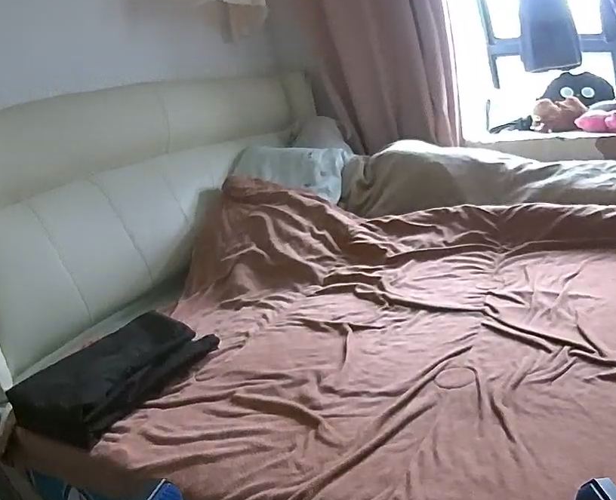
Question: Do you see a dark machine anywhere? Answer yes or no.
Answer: No

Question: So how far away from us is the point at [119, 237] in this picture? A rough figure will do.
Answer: ~1.2 m

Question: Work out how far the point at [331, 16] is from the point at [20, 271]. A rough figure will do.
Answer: ~1.4 m

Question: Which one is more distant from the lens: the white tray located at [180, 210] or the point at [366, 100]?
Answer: Not in view

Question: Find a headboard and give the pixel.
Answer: [84, 216]

